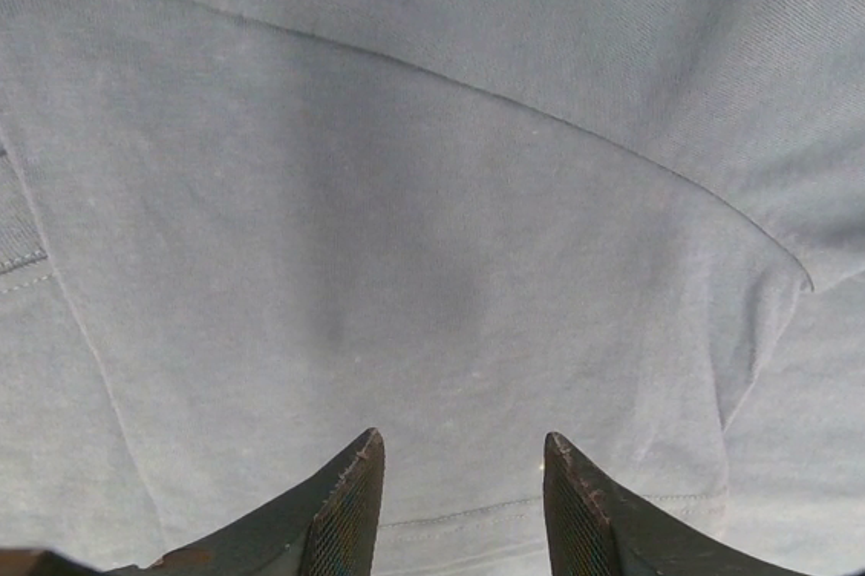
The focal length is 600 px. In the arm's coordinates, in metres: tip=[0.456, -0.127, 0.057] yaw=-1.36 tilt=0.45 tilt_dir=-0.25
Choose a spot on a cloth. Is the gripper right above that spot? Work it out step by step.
Cloth: pixel (274, 222)
Going straight down, the gripper lands at: (433, 366)
Offset right in the image ≈ -0.042 m
Offset up in the image ≈ 0.048 m
Image right, in the arm's axes = (cos(yaw), sin(yaw)) = (cos(-1.36), sin(-1.36)) = (0.209, -0.978)
Image up, in the arm's axes = (-sin(yaw), cos(yaw)) = (0.978, 0.209)
Move = offset right · image right + offset up · image up = -0.042 · (0.209, -0.978) + 0.048 · (0.978, 0.209) = (0.038, 0.051) m
Goal = tip + move = (0.456, -0.127) + (0.038, 0.051) = (0.494, -0.076) m
Length of the move = √(0.038² + 0.051²) = 0.064 m
Lined up (within 0.02 m)? 0.064 ≥ 0.02, so no
